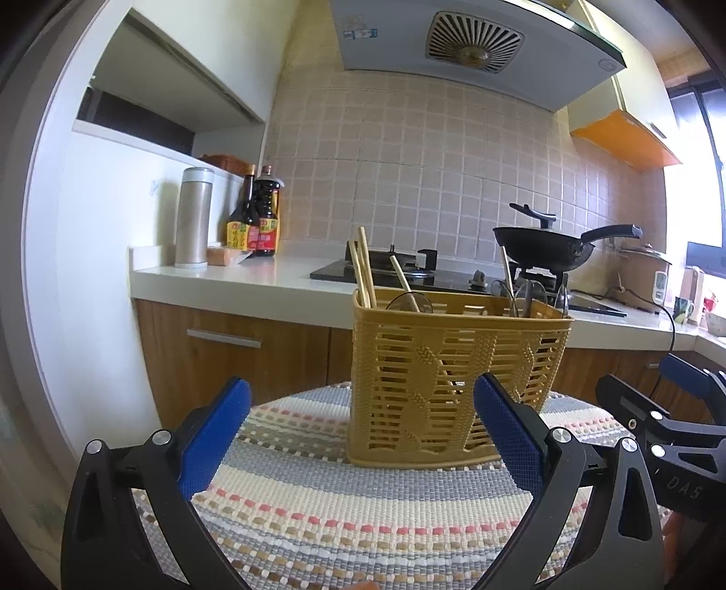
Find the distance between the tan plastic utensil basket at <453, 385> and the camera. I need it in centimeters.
~19.1 centimeters
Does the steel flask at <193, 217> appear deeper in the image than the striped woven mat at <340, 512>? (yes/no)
yes
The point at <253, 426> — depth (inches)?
~9.7 inches
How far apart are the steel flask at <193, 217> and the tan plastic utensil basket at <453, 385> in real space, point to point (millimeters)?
~521 millimeters
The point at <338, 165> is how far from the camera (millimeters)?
~886 millimeters
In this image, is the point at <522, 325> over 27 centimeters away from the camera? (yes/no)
no
